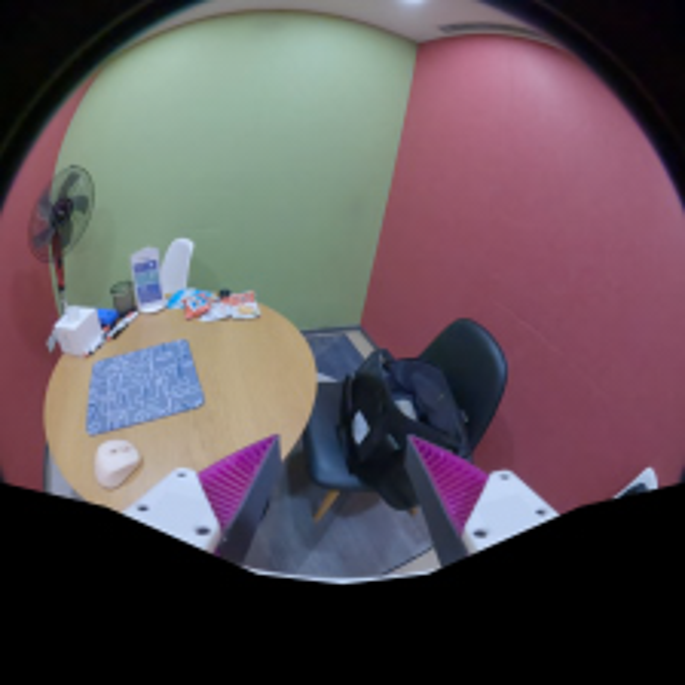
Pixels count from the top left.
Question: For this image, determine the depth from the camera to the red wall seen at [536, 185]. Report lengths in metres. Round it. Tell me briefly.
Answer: Roughly 0.74 meters.

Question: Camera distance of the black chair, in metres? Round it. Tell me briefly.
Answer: 0.75 meters.

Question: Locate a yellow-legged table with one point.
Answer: I'd need a view that shows the yellow-legged table, and this one doesn't.

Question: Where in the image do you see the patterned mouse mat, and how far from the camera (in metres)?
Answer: [145, 386], 0.46 meters

